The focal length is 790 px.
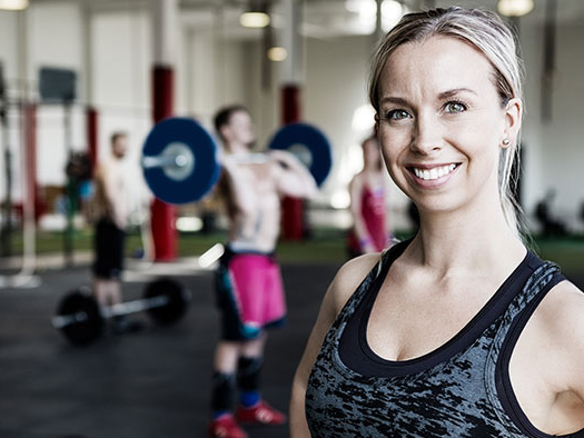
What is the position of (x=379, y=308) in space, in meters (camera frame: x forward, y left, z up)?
(0.75, -0.08, -0.08)

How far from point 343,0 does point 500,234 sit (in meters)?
11.3

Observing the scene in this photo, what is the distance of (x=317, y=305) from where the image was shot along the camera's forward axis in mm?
5872

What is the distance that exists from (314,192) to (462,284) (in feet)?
8.01

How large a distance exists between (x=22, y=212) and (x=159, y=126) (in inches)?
387

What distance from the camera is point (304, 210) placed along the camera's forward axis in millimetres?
10876

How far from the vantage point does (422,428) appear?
25.9 inches

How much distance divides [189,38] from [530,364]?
1439cm

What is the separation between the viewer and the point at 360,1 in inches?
465

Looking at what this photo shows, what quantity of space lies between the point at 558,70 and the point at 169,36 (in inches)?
270

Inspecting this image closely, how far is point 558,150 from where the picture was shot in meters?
12.7

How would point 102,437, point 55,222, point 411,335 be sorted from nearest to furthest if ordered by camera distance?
point 411,335 → point 102,437 → point 55,222

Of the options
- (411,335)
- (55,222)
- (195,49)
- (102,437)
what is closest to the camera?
(411,335)

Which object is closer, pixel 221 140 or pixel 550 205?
pixel 221 140

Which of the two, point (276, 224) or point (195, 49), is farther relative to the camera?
point (195, 49)

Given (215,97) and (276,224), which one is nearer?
(276,224)

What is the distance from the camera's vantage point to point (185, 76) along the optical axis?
14.5m

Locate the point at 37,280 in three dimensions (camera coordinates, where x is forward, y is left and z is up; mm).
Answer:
(7285, 2342, -568)

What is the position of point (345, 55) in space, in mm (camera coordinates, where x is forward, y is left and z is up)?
(14122, -950, 2919)

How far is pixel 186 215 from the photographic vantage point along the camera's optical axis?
548 inches

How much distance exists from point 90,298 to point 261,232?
6.24ft

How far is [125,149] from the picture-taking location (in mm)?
4882

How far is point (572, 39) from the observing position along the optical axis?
1254 centimetres
